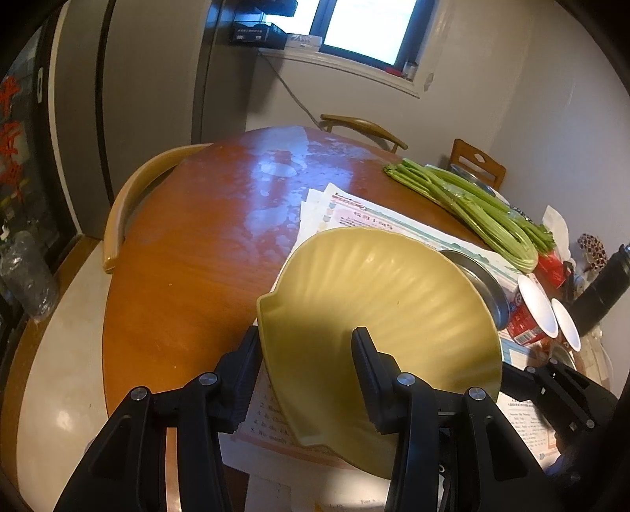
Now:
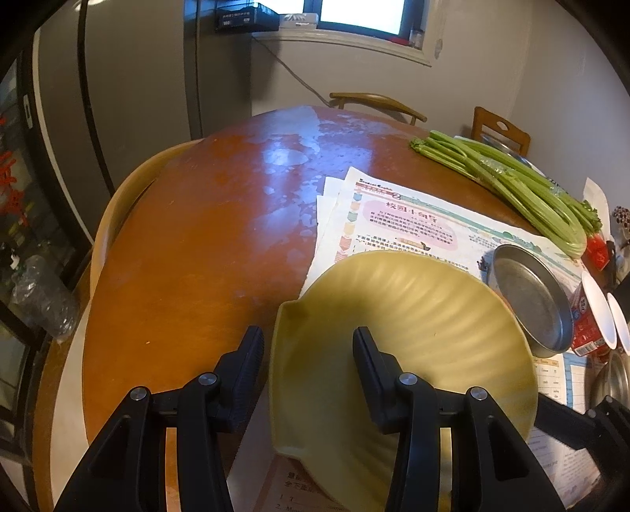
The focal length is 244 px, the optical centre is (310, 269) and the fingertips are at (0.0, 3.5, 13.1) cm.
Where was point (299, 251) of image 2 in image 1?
[285, 237]
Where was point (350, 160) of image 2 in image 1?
[329, 178]
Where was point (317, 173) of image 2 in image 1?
[303, 185]
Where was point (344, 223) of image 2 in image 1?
[319, 222]
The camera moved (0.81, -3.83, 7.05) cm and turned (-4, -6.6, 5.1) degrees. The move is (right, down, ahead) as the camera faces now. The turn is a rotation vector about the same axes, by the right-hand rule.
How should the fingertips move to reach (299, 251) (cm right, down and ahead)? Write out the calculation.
In image 1: (285, 237)
Lens distortion: small
With the camera's turn undone = (285, 237) rotated by (4, 6.6, -5.1) degrees = (310, 221)
Disparity in y = 221 − 251 = -30 px
Pixels from centre = 221 − 269 = -48 px
Depth = (focal length × move down − pixels from centre × move ahead) / disparity = (244 × (-3.83) − (-48) × 7.05) / (-30) = (-934.52 − (-338.4)) / (-30) = -596.12 / (-30) = 19.9 cm
Right of the camera = (x − centre x) × depth / focal length = (299 − 310) × 19.9 / 244 = -0.9 cm
Down from the camera = (y − centre y) × depth / focal length = (251 − 269) × 19.9 / 244 = -1.5 cm
Offset = (right, down, depth) − fingertips = (-0.9, -1.5, 19.9) − (0.0, 3.5, 13.1) = (-0.9, -5.0, 6.8) cm
Between the fingers? no
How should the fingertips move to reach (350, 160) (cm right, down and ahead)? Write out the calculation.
In image 1: (329, 178)
Lens distortion: small
With the camera's turn undone = (329, 178) rotated by (4, 6.6, -5.1) degrees = (349, 154)
Disparity in y = 154 − 160 = -6 px, too small to triangulate
Estimated depth ≈ 31.6 cm
Right of the camera ≈ 5.5 cm
Down from the camera ≈ -15.3 cm
Offset = (right, down, depth) − fingertips = (5.5, -15.3, 31.6) − (0.0, 3.5, 13.1) = (5.5, -18.8, 18.5) cm
Between the fingers? no
